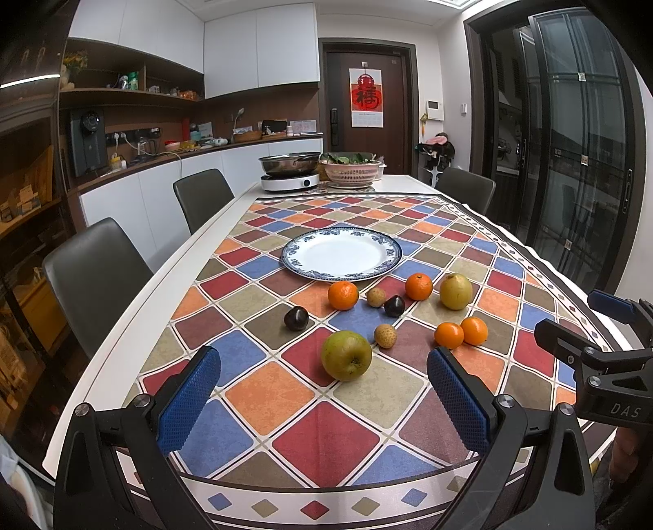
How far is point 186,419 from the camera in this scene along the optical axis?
70 millimetres

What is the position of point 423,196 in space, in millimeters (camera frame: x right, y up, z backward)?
(384, 312, -879)

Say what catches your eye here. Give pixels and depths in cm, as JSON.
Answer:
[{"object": "green apple", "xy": [346, 356], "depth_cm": 21.6}, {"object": "blue-rimmed plate", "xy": [341, 254], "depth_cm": 46.5}, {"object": "checked tablecloth", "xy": [327, 424], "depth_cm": 19.4}]

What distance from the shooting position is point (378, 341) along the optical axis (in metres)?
0.265

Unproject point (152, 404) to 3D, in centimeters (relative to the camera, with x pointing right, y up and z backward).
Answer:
(-5.7, -4.2, -6.1)

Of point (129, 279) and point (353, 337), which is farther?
point (129, 279)

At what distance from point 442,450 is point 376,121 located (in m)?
2.718

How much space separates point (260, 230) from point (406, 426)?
538mm

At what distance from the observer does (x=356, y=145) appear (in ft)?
7.637

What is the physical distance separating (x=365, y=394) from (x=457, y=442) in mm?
102

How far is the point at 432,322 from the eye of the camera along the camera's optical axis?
29.7 centimetres

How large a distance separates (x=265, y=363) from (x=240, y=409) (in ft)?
0.208

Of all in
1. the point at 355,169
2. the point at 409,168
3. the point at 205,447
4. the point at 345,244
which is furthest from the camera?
the point at 409,168

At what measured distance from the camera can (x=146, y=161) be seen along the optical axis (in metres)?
1.189

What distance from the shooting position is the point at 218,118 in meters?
1.925

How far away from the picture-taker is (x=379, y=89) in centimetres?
199.7

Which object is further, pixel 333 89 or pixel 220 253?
pixel 333 89

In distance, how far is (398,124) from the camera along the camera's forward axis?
220.1 centimetres
